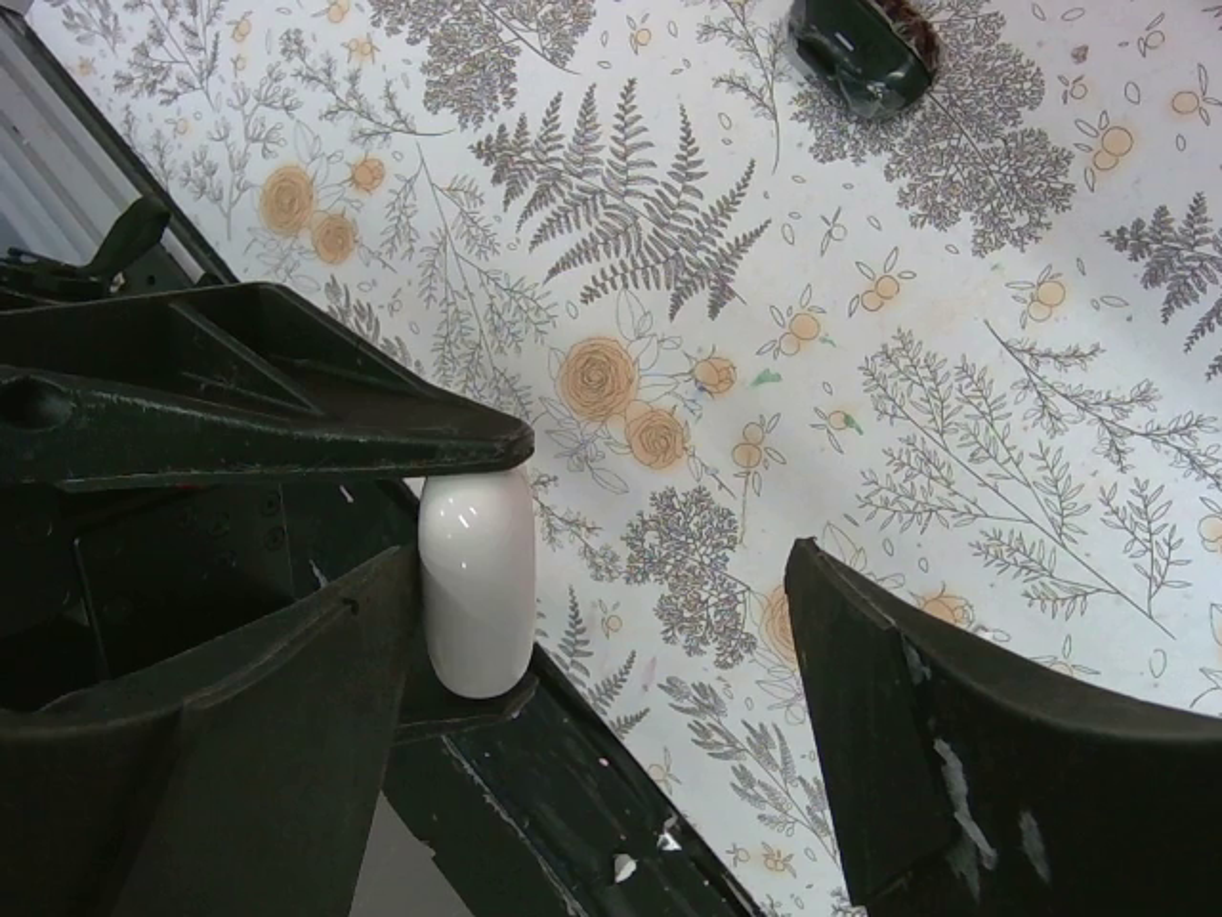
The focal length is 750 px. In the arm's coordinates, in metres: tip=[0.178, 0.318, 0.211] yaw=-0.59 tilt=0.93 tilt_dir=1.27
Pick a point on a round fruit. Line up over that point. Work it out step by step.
Round fruit: at (804, 325)
Where the gripper would land: (767, 511)
Offset right in the picture ≈ 0.017 m
Offset up in the picture ≈ 0.081 m
Picture right, in the arm's axes = (cos(yaw), sin(yaw)) = (cos(-0.59), sin(-0.59)) = (0.831, -0.556)
Picture up, in the arm's axes = (-sin(yaw), cos(yaw)) = (0.556, 0.831)
Move = offset right · picture right + offset up · picture up = 0.017 · (0.831, -0.556) + 0.081 · (0.556, 0.831) = (0.059, 0.058) m
Goal = tip + move = (0.178, 0.318) + (0.059, 0.058) = (0.237, 0.376) m
Distance to move = √(0.059² + 0.058²) = 0.083 m
Already lined up (within 0.02 m)? 0.083 ≥ 0.02, so no
